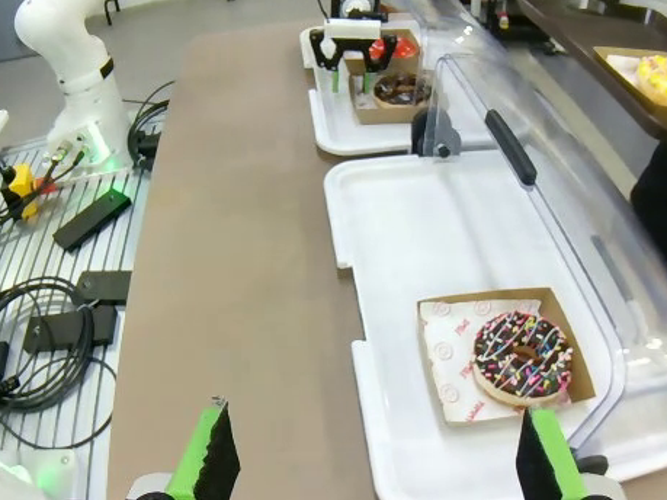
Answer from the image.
At what distance from the camera does the sprinkled donut at 522,355 appear? Report lengths in centimeters.
=> It's 44.2 centimeters away.
What's the camera depth reading for the spot at pixel 449,362? Report lengths in centimeters.
=> Roughly 46.9 centimeters from the viewpoint.
Depth-wise, which is further back, the spot at pixel 130,55 or the spot at pixel 25,365?
=> The more distant is the spot at pixel 130,55.
What's the length of the vector from the sprinkled donut at 522,355 to the shelf at 28,281? Report lengths in centimeters.
=> They're about 77.8 centimeters apart.
Which one is more distant from the lens: the shelf at 28,281 or the spot at pixel 151,442?
=> The shelf at 28,281 is the farther one.
What distance separates the spot at pixel 170,38 from the camera? Report lengths in centimeters.
=> Around 301.5 centimeters.
I need to know: is the spot at pixel 324,140 over 120 centimeters from the camera? Yes or no?
=> no
